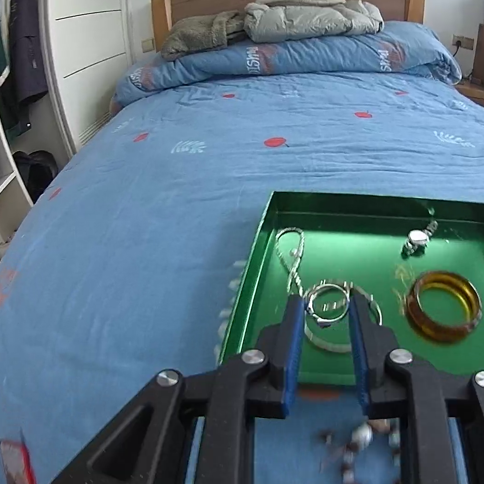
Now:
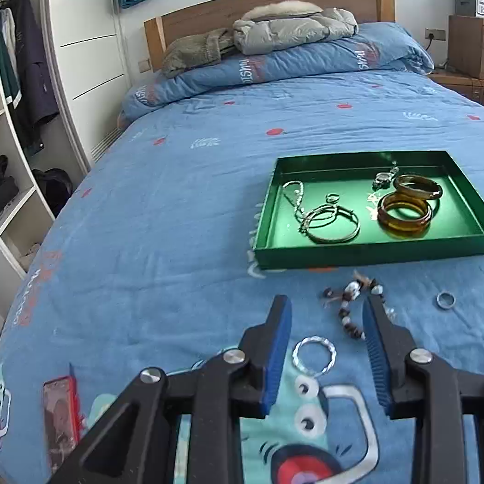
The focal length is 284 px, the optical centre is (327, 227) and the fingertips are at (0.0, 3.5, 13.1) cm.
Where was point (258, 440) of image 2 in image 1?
out of view
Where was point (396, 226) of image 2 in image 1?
[431, 332]
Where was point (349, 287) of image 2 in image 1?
[358, 433]
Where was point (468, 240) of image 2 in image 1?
out of view
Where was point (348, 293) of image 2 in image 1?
[355, 442]
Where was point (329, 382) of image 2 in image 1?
out of view
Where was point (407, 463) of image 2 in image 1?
out of view
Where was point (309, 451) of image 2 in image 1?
out of view
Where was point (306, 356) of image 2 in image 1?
out of view
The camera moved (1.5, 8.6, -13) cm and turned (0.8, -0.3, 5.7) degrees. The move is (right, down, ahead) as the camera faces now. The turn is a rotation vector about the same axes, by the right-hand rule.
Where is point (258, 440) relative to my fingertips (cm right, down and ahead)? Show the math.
In image 1: out of view, so can't triangulate
Depth ≈ 18.9 cm
Right of the camera ≈ -6.0 cm
Down from the camera ≈ 18.3 cm
From the fingertips = (right, down, depth) - fingertips = (-6.0, 18.3, 18.9) - (0.0, 3.5, 13.1) = (-6.0, 14.8, 5.8) cm
If I closed now, would that point be between the fingertips? no
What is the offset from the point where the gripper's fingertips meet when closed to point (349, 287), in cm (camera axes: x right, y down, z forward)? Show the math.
In image 1: (358, 433)
Lens distortion: too large to triangulate
Depth ≈ 28.8 cm
Right of the camera = (x - centre x) · depth / focal length = (349 - 327) · 28.8 / 284 = 2.2 cm
Down from the camera = (y - centre y) · depth / focal length = (287 - 227) · 28.8 / 284 = 6.1 cm
From the fingertips = (right, down, depth) - fingertips = (2.2, 6.1, 28.8) - (0.0, 3.5, 13.1) = (2.2, 2.6, 15.7) cm
If I closed now, would that point be between the fingertips? no
